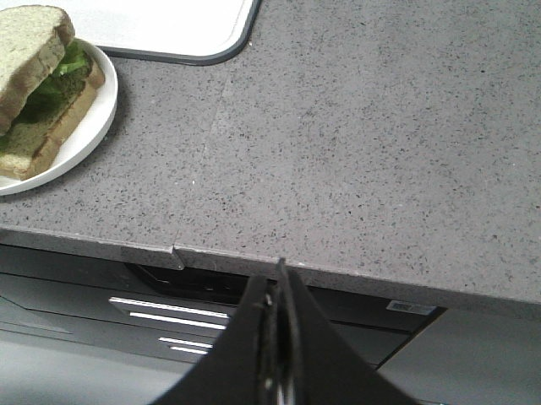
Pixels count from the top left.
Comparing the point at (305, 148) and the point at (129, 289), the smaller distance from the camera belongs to the point at (305, 148).
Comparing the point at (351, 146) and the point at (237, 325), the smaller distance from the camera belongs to the point at (237, 325).
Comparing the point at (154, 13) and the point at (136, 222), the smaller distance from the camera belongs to the point at (136, 222).
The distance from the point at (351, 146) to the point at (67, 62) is 0.25 m.
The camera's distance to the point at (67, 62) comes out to 0.35 m.
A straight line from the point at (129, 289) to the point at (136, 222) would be 0.22 m long.
